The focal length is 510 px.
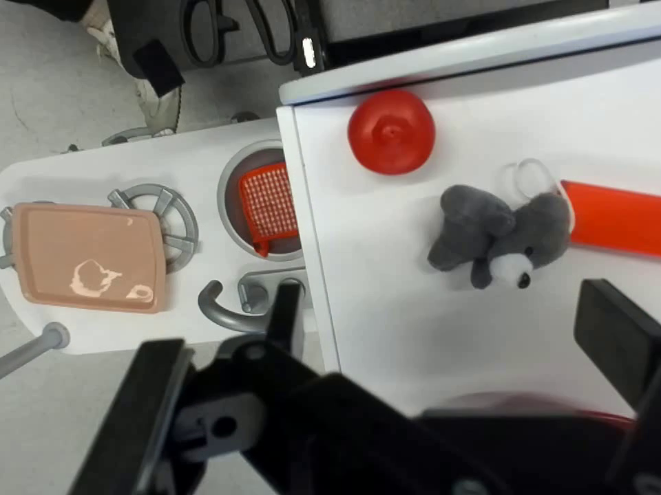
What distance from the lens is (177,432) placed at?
99 mm

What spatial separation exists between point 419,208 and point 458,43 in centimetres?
9.3

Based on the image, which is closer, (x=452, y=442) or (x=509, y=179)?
(x=452, y=442)

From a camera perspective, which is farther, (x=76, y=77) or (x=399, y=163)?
(x=76, y=77)

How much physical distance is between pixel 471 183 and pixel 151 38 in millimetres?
285

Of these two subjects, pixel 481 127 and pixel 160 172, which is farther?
pixel 160 172

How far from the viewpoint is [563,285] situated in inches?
10.41

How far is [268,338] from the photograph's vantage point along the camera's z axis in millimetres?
124

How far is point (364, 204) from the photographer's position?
0.905 ft

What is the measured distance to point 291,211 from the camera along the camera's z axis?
0.700 meters

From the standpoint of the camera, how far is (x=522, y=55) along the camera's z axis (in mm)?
216

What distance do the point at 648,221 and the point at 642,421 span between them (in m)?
0.188

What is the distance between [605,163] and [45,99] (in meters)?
1.258

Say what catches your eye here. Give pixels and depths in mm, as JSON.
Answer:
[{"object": "red pepper", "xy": [391, 132], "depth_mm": 220}, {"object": "grey bear", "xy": [533, 227], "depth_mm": 224}]

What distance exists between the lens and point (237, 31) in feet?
1.273

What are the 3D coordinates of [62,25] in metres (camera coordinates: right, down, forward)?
(-0.589, -0.489, 1.137)

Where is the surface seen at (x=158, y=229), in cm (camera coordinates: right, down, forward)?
(-22.9, -2.4, 68.4)

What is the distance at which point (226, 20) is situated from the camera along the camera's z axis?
15.00 inches
